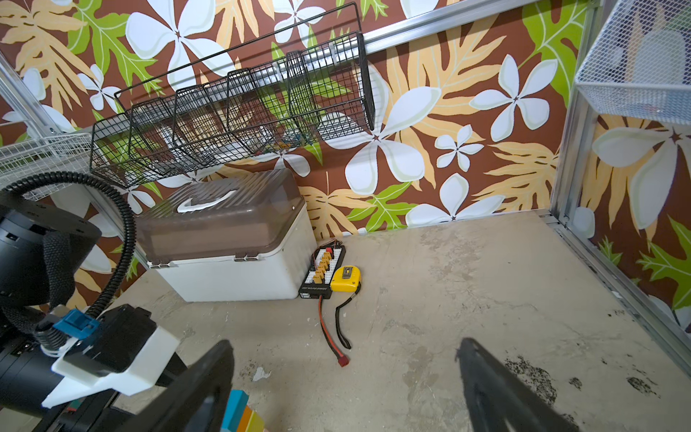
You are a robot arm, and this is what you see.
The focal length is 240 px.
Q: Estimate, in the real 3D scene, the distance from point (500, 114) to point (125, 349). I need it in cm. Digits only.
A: 61.9
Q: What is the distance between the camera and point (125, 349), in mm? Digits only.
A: 149
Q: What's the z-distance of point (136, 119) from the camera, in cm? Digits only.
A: 56.0
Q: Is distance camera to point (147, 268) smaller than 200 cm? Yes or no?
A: Yes.
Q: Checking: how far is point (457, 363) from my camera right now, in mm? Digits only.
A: 338
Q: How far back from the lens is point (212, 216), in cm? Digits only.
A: 42.8
